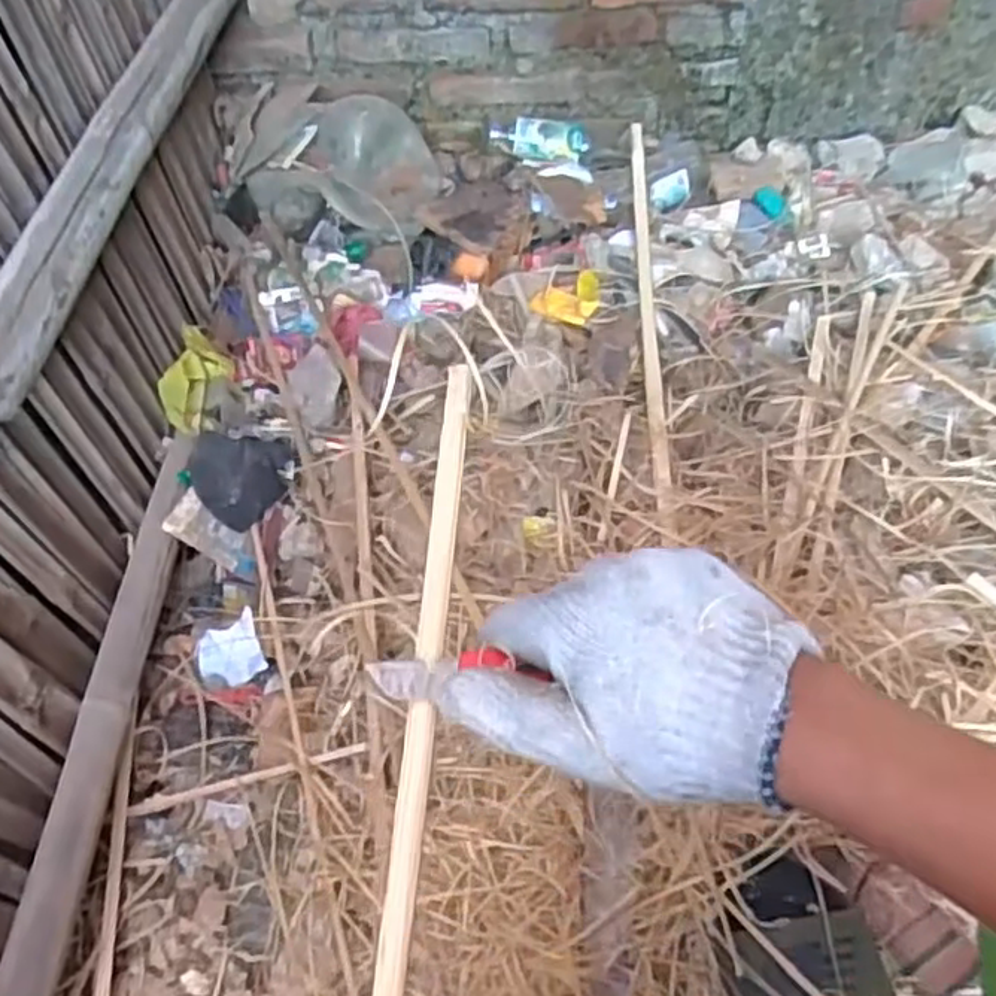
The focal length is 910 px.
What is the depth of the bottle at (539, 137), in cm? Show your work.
Edge pixels: (488, 136), (590, 147)
Real size ≈ 14.6 cm
Size in pixels = sqrt((590 - 488)^2 + (147 - 136)^2) = 103 px
Distance = focal length * real size / size in pixels = 910 * 14.6 / 103 = 129.0 cm
